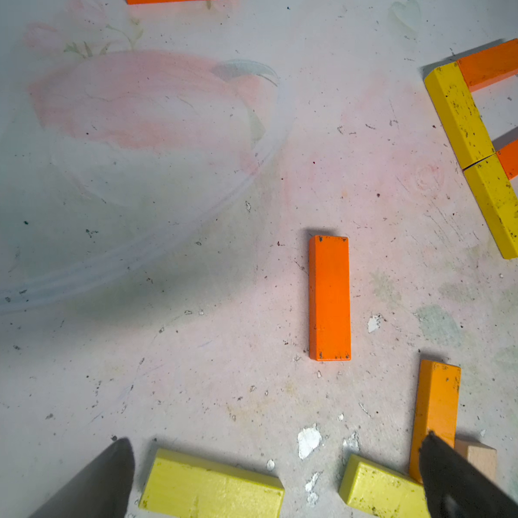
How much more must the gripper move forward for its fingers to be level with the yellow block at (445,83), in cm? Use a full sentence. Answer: For the fingertips to be even with the yellow block at (445,83), the arm must advance 24.6 centimetres.
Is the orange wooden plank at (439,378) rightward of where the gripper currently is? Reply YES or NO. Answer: YES
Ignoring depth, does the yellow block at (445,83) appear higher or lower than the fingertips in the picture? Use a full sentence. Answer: In the picture, the yellow block at (445,83) appears higher than the fingertips.
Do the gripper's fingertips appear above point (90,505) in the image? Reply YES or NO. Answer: YES.
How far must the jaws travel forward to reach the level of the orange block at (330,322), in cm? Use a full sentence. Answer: Only counting the approach direction, the orange block at (330,322) is forward of the fingertip plane by 11.6 centimetres.
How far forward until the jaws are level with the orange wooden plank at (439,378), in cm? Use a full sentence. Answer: In the gripper's forward direction, the gap from the tips to the orange wooden plank at (439,378) measures 10.9 centimetres.
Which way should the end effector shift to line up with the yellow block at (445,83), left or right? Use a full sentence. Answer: From the hand's current position, the yellow block at (445,83) is to the right.
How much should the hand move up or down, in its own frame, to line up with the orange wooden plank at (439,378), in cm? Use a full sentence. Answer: The up/down move of the end effector in its own frame that lines it up with the orange wooden plank at (439,378) is 8.7 centimetres down.
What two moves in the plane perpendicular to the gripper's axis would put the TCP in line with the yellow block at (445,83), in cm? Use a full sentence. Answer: The sideways and vertical offset from the gripper's axis to the yellow block at (445,83) is 15.3 centimetres right and 11.2 centimetres up.
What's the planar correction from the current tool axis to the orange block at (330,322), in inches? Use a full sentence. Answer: In the gripper's frame, pointing the fingers straight at the orange block at (330,322) calls for a shift of 1.5 inches right and 1.6 inches down.
